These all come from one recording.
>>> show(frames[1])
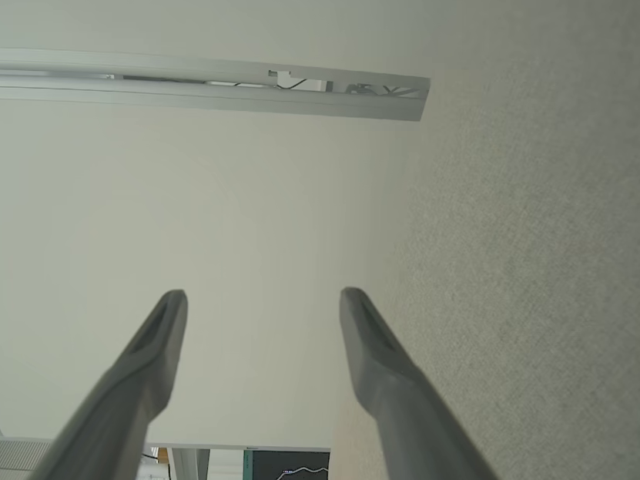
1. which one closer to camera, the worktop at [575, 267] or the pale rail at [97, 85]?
the worktop
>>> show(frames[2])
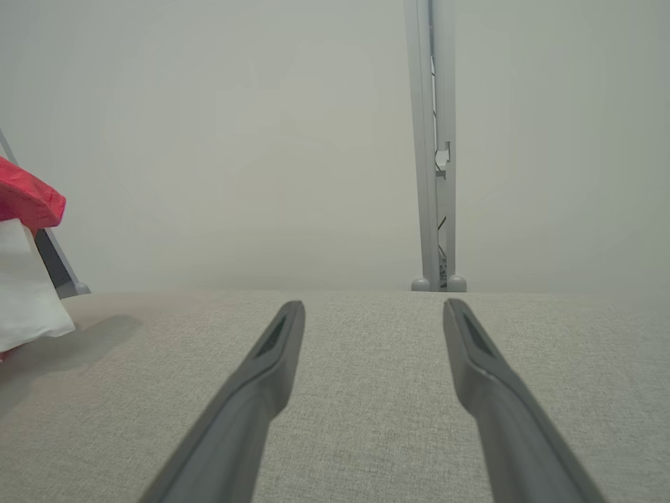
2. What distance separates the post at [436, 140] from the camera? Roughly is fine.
60 cm
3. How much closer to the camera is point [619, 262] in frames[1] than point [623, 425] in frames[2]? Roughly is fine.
3 cm
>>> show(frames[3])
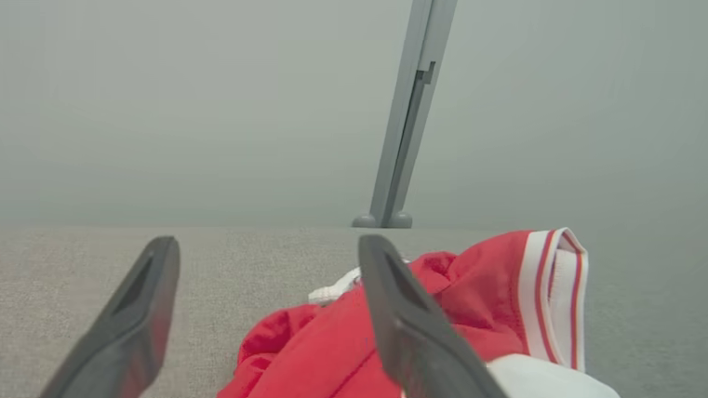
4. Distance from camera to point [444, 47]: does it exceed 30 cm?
yes
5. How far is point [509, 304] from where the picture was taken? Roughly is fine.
32 cm
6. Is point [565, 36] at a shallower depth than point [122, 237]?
no
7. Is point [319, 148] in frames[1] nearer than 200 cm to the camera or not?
yes
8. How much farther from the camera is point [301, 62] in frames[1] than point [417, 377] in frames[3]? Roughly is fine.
54 cm
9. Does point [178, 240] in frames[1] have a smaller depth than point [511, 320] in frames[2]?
no
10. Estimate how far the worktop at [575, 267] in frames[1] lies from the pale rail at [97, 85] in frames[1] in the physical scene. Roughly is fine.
67 cm
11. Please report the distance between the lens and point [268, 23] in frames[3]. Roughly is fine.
63 cm
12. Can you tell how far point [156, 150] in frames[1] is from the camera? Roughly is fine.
64 cm
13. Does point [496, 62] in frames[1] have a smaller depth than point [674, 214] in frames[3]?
yes
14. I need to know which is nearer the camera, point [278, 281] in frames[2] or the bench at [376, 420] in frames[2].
the bench at [376, 420] in frames[2]
